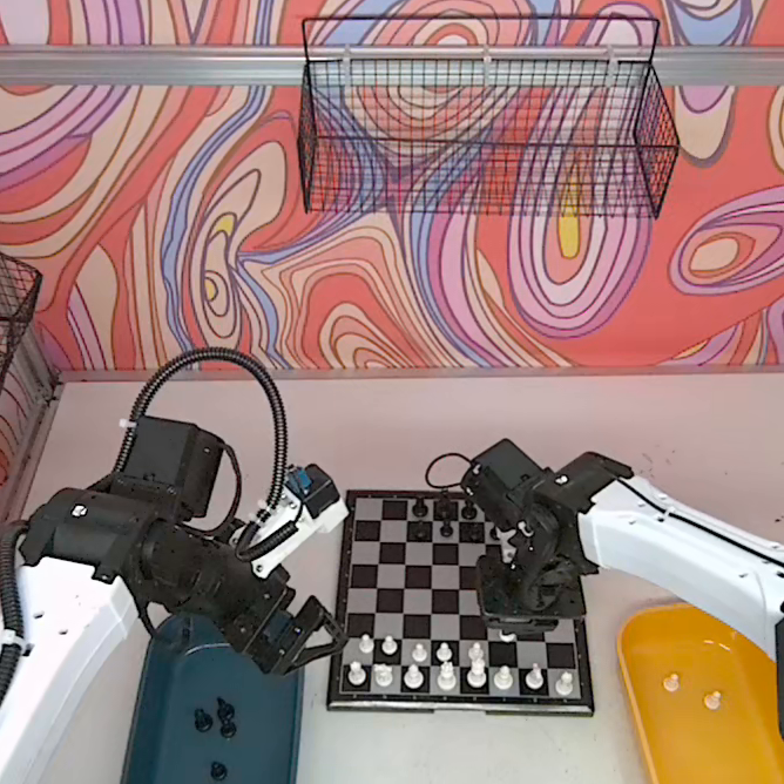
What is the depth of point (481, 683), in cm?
91.5
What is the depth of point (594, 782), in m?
0.88
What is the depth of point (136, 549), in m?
0.53
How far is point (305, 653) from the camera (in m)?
0.69
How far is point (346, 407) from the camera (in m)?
1.27
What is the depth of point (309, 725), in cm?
92.0
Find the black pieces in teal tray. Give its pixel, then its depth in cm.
(227, 720), 89.2 cm
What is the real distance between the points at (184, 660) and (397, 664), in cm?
23.3
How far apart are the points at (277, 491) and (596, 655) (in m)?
0.47
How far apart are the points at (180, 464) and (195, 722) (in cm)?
40.5
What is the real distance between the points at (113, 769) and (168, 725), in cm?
8.9
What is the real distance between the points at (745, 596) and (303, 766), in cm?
52.8
